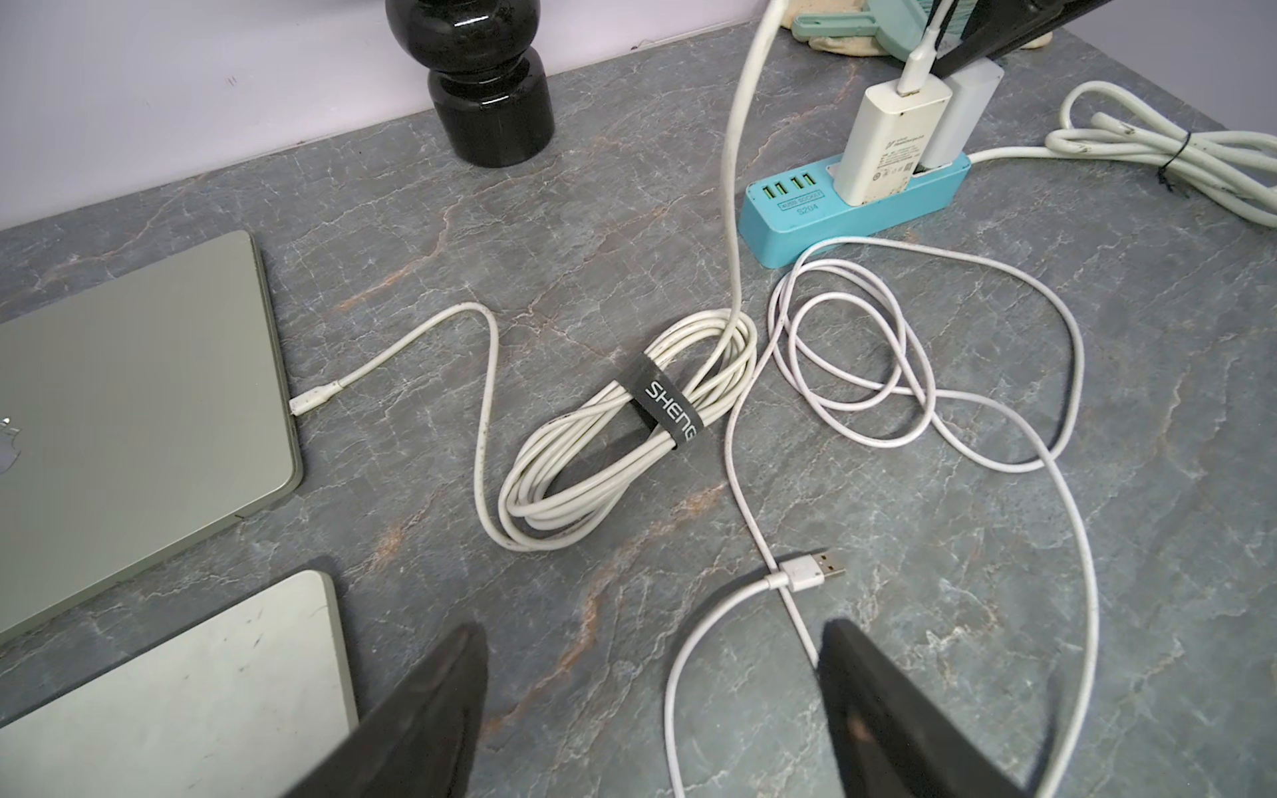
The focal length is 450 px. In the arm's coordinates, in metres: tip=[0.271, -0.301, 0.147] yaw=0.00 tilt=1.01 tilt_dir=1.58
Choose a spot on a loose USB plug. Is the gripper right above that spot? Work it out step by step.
Loose USB plug: at (809, 569)
Where the gripper would land: (644, 662)
Gap right in the picture ≈ 0.080 m
Gap up in the picture ≈ 0.036 m
Picture right, in the arm's axes = (cos(yaw), sin(yaw)) = (cos(0.00), sin(0.00)) = (1.000, 0.000)
Picture up, in the arm's axes = (-sin(yaw), cos(yaw)) = (0.000, 1.000)
Move = gap right × picture right + gap up × picture up = 0.080 × (1.000, 0.000) + 0.036 × (0.000, 1.000) = (0.080, 0.036) m
New position = tip + move = (0.271, -0.301) + (0.080, 0.036) = (0.351, -0.265) m
Length of the move = √(0.080² + 0.036²) = 0.088 m
Lined up (within 0.02 m)? 0.088 ≥ 0.02, so no
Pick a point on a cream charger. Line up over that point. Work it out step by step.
Cream charger: at (892, 132)
Where the gripper would land: (644, 662)
Gap right in the picture ≈ 0.143 m
Gap up in the picture ≈ 0.242 m
Picture right, in the arm's axes = (cos(yaw), sin(yaw)) = (cos(0.00), sin(0.00)) = (1.000, 0.000)
Picture up, in the arm's axes = (-sin(yaw), cos(yaw)) = (0.000, 1.000)
Move = gap right × picture right + gap up × picture up = 0.143 × (1.000, 0.000) + 0.242 × (0.000, 1.000) = (0.143, 0.242) m
New position = tip + move = (0.271, -0.301) + (0.143, 0.242) = (0.414, -0.059) m
Length of the move = √(0.143² + 0.242²) = 0.281 m
Already lined up (within 0.02 m)? 0.281 ≥ 0.02, so no
